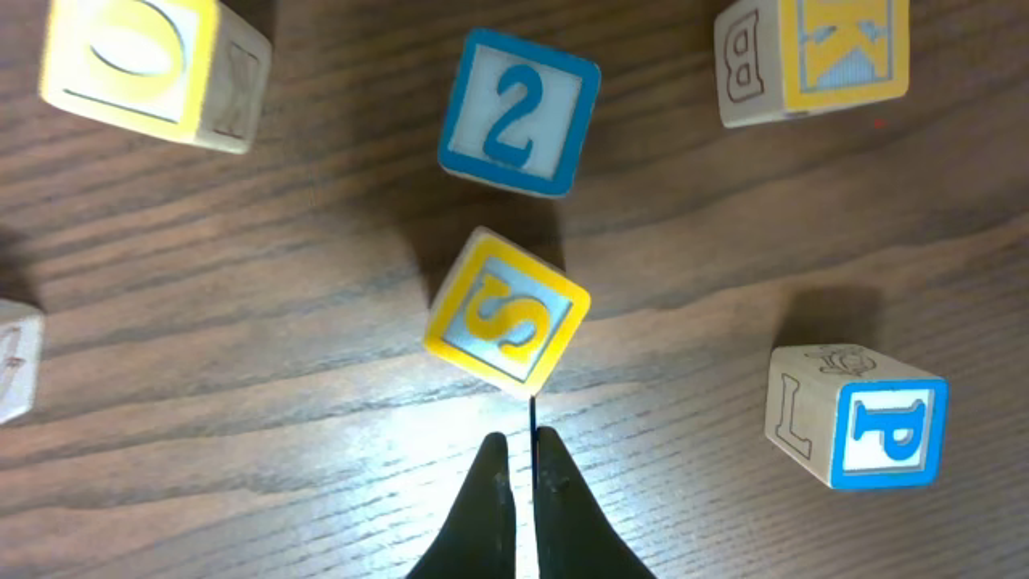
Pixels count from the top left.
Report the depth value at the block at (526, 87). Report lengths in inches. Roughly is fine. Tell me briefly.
The depth at the block at (526, 87) is 4 inches.
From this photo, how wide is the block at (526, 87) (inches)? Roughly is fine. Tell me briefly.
The width of the block at (526, 87) is 1 inch.
